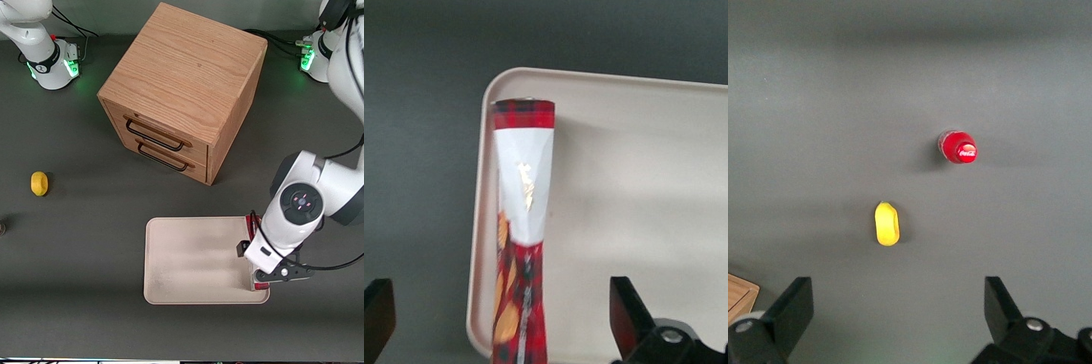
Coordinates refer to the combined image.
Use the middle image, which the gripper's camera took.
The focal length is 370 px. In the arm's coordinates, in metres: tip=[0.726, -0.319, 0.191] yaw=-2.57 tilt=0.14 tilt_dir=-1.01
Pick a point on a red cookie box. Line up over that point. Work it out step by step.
Red cookie box: at (523, 215)
Spot straight below the gripper: (506, 241)
Error right in the image ≈ 0.011 m
Error up in the image ≈ 0.018 m
Image right, in the arm's axes = (cos(yaw), sin(yaw)) = (cos(-2.57), sin(-2.57)) = (-0.841, -0.541)
Image up, in the arm's axes = (-sin(yaw), cos(yaw)) = (0.541, -0.841)
Move = error right * image right + error up * image up = 0.011 * (-0.841, -0.541) + 0.018 * (0.541, -0.841) = (0.000, -0.021) m
Goal = tip + move = (0.726, -0.319) + (0.000, -0.021) = (0.726, -0.340) m
Distance to move = sqrt(0.000^2 + (-0.021)^2) = 0.021 m
Lined up before moving (within 0.02 m)? 0.021 >= 0.02, so no
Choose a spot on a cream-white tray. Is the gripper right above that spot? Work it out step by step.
Cream-white tray: at (677, 215)
Spot straight below the gripper: (506, 241)
Error right in the image ≈ 0.151 m
Error up in the image ≈ -0.002 m
Image right, in the arm's axes = (cos(yaw), sin(yaw)) = (cos(-2.57), sin(-2.57)) = (-0.841, -0.541)
Image up, in the arm's axes = (-sin(yaw), cos(yaw)) = (0.541, -0.841)
Move = error right * image right + error up * image up = 0.151 * (-0.841, -0.541) + (-0.002) * (0.541, -0.841) = (-0.128, -0.080) m
Goal = tip + move = (0.726, -0.319) + (-0.128, -0.080) = (0.598, -0.399) m
Distance to move = sqrt((-0.128)^2 + (-0.080)^2) = 0.151 m
Lined up (within 0.02 m)? 0.151 >= 0.02, so no
